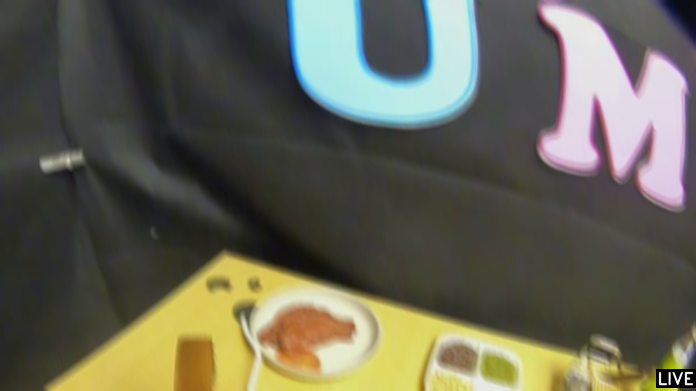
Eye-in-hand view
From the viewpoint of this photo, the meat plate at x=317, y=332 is 537mm away.
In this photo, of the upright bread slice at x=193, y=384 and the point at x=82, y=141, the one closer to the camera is the upright bread slice at x=193, y=384.
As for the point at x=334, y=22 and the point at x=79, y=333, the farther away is the point at x=79, y=333.
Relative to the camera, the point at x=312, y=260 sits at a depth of 745mm.
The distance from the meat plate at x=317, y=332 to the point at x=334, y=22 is 558mm.
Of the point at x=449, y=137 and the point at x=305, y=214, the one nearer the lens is the point at x=449, y=137.
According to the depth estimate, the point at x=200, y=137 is 718mm from the camera.
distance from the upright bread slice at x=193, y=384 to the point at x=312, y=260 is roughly 642mm
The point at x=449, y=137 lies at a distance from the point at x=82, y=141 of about 750mm.
